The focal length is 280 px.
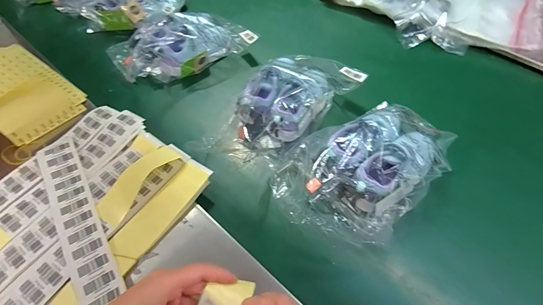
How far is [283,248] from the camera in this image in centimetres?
44.5

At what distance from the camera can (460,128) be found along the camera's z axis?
2.352ft

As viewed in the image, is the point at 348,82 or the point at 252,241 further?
the point at 348,82

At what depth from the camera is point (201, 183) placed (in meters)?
0.448

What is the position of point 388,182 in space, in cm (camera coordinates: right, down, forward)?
(18.0, 4.7, 43.6)

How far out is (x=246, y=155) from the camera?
1.725 ft

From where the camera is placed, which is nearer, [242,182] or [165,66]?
[242,182]

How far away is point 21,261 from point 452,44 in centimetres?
95.1

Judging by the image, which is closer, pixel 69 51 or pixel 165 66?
pixel 165 66

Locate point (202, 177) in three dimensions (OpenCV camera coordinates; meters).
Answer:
(-0.110, 0.041, 0.451)

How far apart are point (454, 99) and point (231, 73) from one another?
22.13 inches

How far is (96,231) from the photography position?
404 mm

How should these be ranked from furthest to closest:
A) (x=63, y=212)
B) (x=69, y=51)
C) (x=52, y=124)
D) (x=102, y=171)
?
(x=69, y=51) → (x=52, y=124) → (x=102, y=171) → (x=63, y=212)

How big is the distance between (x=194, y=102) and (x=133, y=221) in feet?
0.921

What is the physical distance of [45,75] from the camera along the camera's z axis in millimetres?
577

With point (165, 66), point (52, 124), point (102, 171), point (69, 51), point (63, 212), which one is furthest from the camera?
point (69, 51)

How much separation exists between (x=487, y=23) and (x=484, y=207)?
17.65 inches

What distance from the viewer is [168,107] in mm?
605

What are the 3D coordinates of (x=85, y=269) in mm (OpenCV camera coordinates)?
(-250, 157, 376)

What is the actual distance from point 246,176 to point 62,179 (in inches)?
11.74

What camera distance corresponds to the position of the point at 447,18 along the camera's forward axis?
2.300ft

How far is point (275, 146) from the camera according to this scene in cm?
54.2

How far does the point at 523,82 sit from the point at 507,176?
0.226 m
